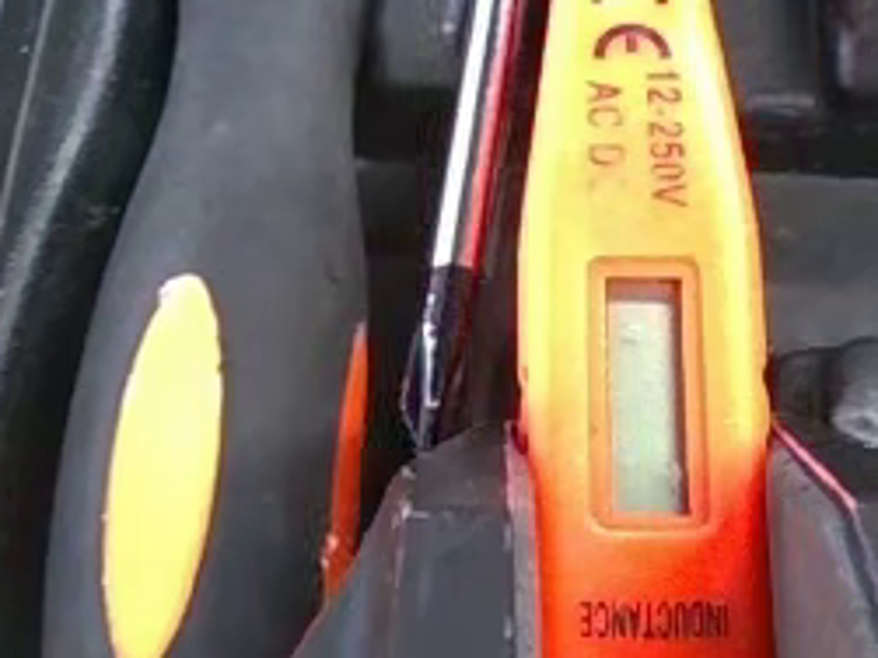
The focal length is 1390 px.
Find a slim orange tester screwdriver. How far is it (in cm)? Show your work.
Position in the image: (641, 320)
Edges: (518, 342), (763, 333)
Apparent span = √((763 − 518)² + (342 − 333)²) = 245 px
Physical span ≈ 1.7 cm
Depth = focal length × physical span ÷ apparent span = 1390 × 1.7 ÷ 245 = 9.6 cm
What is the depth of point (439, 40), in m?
0.123
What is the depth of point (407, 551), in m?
0.078
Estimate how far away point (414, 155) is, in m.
0.127
